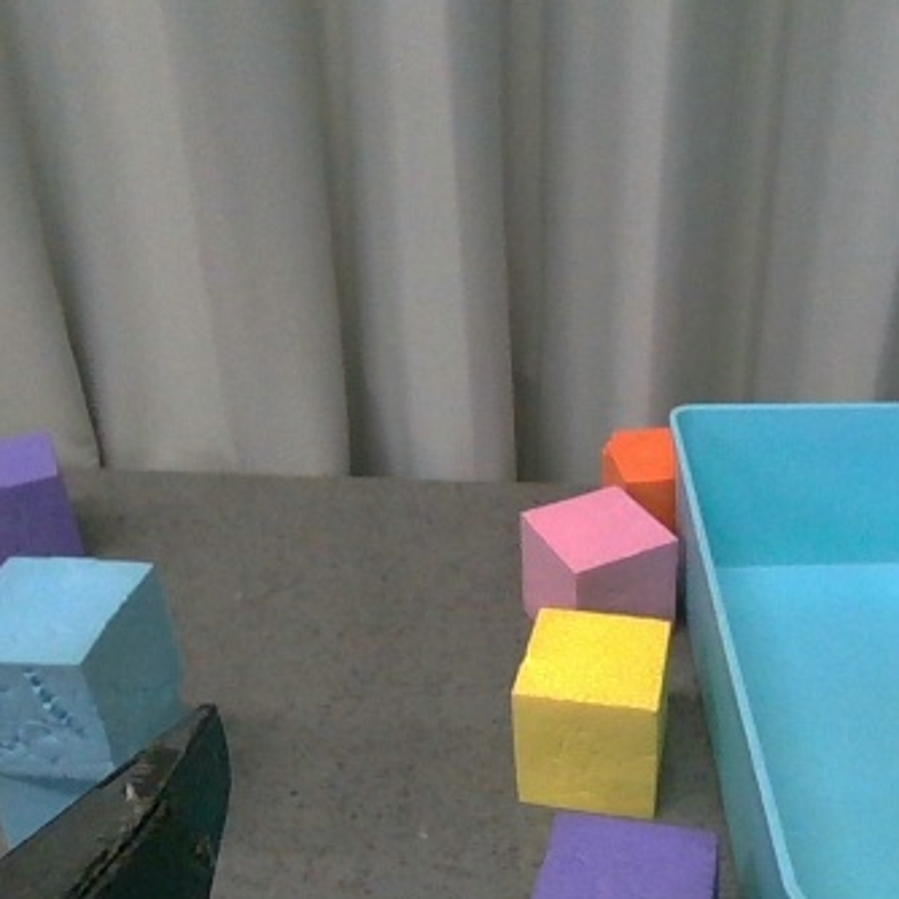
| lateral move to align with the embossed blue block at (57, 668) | 183 millimetres left. |
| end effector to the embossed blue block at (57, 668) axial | 214 millimetres. |
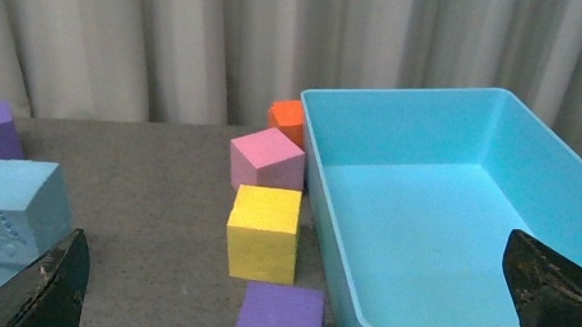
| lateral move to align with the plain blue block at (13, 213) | 179 millimetres left. |
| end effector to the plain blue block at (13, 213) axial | 213 millimetres. |
